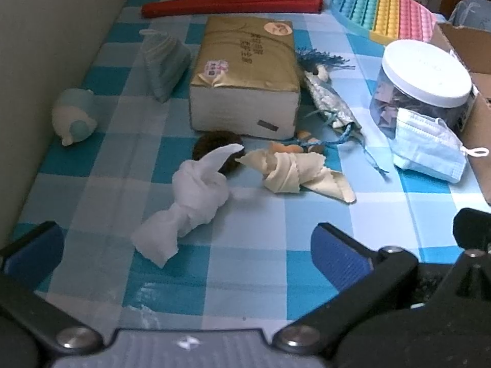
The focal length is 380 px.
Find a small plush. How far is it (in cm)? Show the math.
Position in the image: (74, 118)
Opposite edges: (74, 88), (74, 142)
Size in pixels = 142 - 88 = 54 px
Actual size ~ 4.9 cm
Distance from the camera = focal length * actual size / size in pixels = 380 * 4.9 / 54 = 34.5 cm
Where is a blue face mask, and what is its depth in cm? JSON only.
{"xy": [422, 146], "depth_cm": 28.5}
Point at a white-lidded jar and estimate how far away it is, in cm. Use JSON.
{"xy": [422, 79], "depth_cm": 29.4}
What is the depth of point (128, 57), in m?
0.454
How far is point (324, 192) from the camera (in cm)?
29.2
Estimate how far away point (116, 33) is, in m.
0.500
